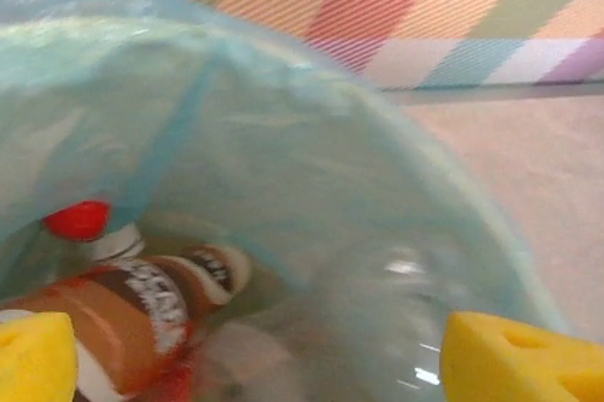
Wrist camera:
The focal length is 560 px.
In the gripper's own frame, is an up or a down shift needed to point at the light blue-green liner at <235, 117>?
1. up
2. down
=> 2.
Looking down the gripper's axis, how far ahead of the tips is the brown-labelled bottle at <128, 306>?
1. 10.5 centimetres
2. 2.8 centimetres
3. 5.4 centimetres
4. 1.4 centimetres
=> 1.
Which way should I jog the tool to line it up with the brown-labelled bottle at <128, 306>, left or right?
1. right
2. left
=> 2.
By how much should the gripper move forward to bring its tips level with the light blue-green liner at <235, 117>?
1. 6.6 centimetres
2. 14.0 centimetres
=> 2.
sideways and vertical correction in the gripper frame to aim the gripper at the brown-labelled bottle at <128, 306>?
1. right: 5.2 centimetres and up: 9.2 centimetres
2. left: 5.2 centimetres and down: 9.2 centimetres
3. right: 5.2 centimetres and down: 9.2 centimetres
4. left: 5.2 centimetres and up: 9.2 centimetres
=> 2.
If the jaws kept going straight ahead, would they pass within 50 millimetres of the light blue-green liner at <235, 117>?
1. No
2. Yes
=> 2.
